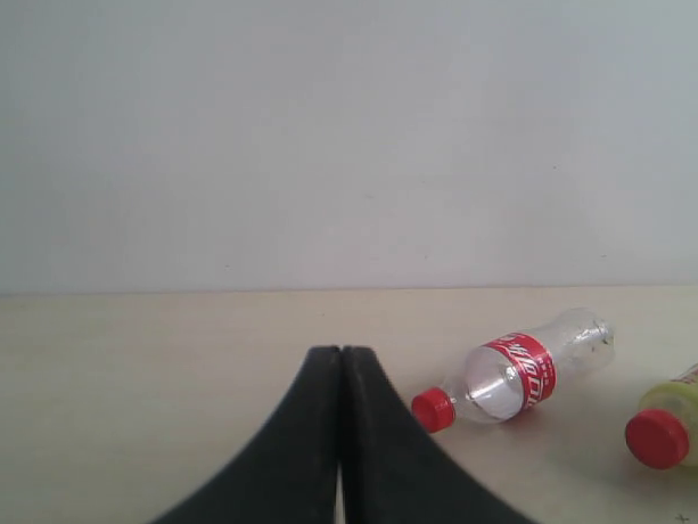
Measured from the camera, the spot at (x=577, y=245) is 72 cm away.
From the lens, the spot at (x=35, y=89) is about 55 cm away.
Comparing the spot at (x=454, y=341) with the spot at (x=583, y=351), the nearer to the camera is the spot at (x=583, y=351).
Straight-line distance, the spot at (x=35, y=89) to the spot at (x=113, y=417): 33 cm.
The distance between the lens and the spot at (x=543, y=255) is 72 cm.
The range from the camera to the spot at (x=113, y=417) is 46 cm.
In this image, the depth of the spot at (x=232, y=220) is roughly 64 cm.
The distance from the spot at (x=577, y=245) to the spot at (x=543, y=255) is 4 cm.
